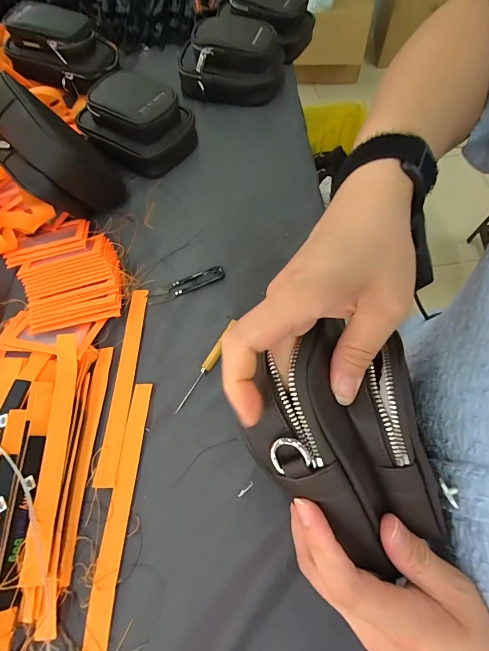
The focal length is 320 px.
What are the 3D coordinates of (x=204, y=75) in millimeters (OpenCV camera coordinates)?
(-64, -400, 508)

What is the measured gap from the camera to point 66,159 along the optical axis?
0.358m

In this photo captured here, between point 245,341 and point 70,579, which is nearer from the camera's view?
point 245,341

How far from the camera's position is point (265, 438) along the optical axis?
181 mm

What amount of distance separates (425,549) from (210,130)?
0.584 metres

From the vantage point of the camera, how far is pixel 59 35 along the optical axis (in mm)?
506

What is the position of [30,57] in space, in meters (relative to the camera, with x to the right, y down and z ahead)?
(-0.359, -0.451, 0.534)

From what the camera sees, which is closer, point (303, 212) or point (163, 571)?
point (163, 571)

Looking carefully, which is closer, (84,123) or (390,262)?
(390,262)

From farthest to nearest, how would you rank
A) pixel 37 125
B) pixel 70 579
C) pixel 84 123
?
pixel 84 123 > pixel 37 125 > pixel 70 579

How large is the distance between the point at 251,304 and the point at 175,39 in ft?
1.933

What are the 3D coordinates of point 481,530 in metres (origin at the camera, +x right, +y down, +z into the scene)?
(0.141, 0.122, 0.189)

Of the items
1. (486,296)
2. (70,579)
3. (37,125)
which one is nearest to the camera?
(486,296)

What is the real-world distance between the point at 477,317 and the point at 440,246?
4.163 feet

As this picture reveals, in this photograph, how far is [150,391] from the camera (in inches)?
13.68

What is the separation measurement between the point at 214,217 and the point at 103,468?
13.50 inches

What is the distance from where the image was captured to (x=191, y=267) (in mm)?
411

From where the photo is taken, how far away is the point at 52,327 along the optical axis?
368mm

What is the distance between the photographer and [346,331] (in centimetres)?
17.7

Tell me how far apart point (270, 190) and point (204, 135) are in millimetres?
151

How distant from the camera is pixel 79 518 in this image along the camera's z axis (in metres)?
0.301

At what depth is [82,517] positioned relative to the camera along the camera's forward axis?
11.92 inches

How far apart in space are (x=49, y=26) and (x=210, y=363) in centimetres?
61.3
